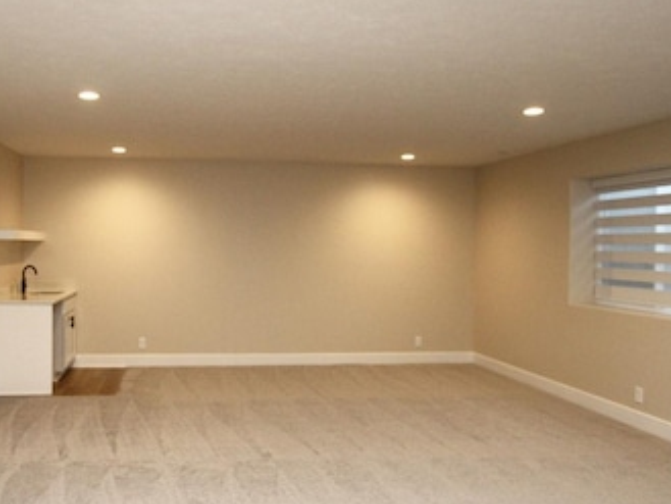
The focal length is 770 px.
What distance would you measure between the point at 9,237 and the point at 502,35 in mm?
4739

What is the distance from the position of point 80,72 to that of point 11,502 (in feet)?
7.98

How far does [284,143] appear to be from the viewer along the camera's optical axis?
728 centimetres

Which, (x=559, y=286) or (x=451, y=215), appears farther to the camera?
(x=451, y=215)

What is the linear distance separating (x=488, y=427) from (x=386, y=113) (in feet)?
8.21

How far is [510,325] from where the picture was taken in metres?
8.45

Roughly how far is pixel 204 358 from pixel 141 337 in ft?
2.49

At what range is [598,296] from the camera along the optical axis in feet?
23.7

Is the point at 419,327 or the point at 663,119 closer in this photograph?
the point at 663,119

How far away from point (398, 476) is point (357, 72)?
93.8 inches

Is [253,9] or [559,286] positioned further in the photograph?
[559,286]

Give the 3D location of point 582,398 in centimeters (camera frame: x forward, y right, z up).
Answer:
(693, 212, -129)

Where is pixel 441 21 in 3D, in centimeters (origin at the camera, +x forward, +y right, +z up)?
(360, 46, 102)

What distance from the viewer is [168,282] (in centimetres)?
854

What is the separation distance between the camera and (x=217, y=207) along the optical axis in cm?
868

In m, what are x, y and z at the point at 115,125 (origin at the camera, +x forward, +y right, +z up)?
(6.14, -1.79, 1.03)

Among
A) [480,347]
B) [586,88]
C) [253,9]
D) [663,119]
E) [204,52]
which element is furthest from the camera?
[480,347]

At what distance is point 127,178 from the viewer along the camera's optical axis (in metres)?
8.43

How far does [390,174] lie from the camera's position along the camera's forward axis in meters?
9.20

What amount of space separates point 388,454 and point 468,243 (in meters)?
4.70

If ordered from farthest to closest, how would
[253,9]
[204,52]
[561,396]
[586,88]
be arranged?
[561,396], [586,88], [204,52], [253,9]

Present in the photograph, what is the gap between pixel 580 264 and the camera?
7.32 meters

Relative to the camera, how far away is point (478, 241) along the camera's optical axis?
9343 mm
